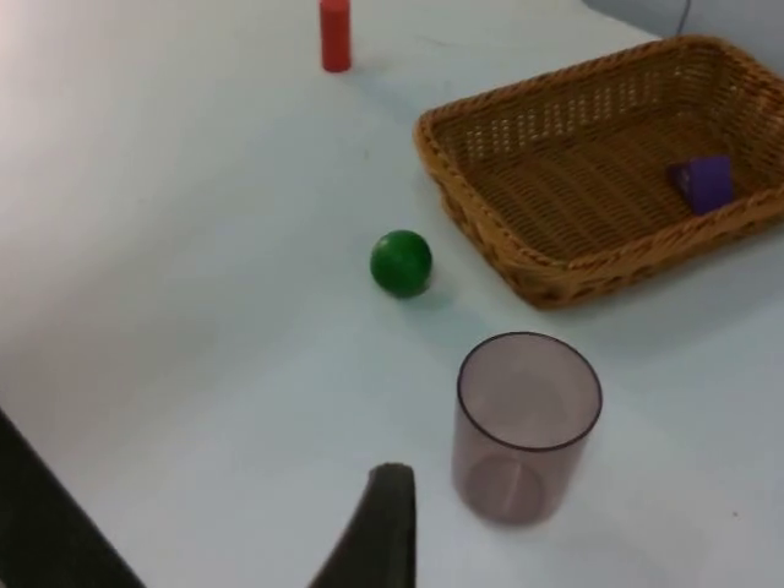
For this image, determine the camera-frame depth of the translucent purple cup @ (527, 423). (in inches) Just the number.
16.3
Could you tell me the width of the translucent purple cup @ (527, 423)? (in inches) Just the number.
2.5
